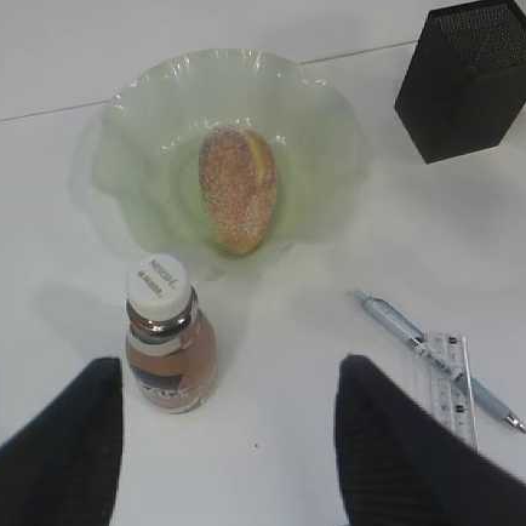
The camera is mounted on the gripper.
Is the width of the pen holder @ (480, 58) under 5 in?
Yep.

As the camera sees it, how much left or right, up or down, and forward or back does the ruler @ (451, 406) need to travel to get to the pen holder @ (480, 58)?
Right by 1.2 in / up by 9.9 in / forward by 1.0 in.

